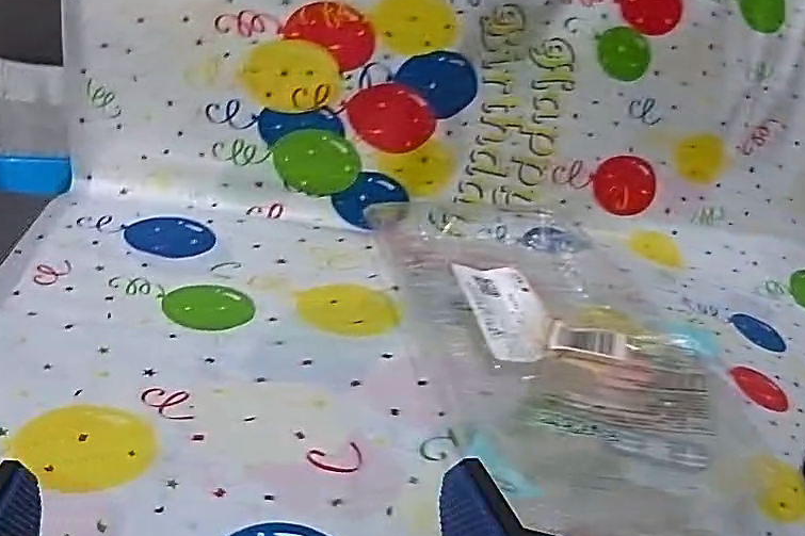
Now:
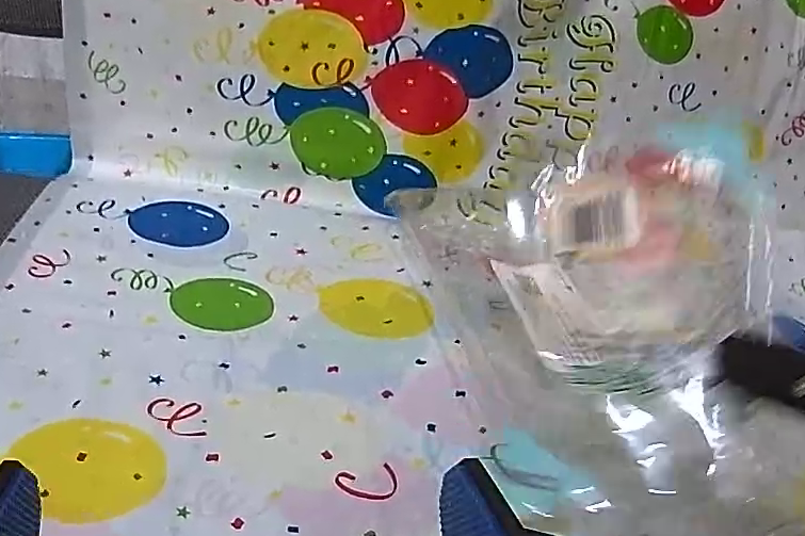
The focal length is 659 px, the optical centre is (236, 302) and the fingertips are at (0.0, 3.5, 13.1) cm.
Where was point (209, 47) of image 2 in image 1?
[198, 75]
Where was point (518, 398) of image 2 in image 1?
[473, 386]
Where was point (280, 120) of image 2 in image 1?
[263, 142]
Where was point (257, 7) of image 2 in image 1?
[241, 38]
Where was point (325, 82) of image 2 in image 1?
[304, 106]
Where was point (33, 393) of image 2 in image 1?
[39, 384]
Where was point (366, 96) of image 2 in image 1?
[341, 119]
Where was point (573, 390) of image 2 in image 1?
[522, 378]
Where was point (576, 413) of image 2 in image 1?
[525, 399]
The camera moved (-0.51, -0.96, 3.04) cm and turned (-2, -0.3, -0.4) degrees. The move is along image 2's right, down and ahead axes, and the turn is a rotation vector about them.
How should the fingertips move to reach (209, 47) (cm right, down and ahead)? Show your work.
Same point in image 1: (198, 75)
Lens distortion: small
Corrected for the turn = (198, 75) rotated by (2, 0.3, 0.4) degrees = (203, 49)
Disparity in x = 203 − 209 = -6 px, too small to triangulate
Depth ≈ 33.4 cm
Right of the camera ≈ -1.4 cm
Down from the camera ≈ -13.7 cm
From the fingertips = (right, down, depth) − fingertips = (-1.4, -13.7, 33.4) − (0.0, 3.5, 13.1) = (-1.4, -17.2, 20.3) cm
Between the fingers? no
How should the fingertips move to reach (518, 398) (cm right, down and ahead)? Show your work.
Same point in image 1: (473, 386)
Lens distortion: too large to triangulate
Depth ≈ 22.9 cm
Right of the camera ≈ 10.6 cm
Down from the camera ≈ 3.6 cm
From the fingertips = (right, down, depth) − fingertips = (10.6, 3.6, 22.9) − (0.0, 3.5, 13.1) = (10.6, 0.1, 9.8) cm
Between the fingers? no
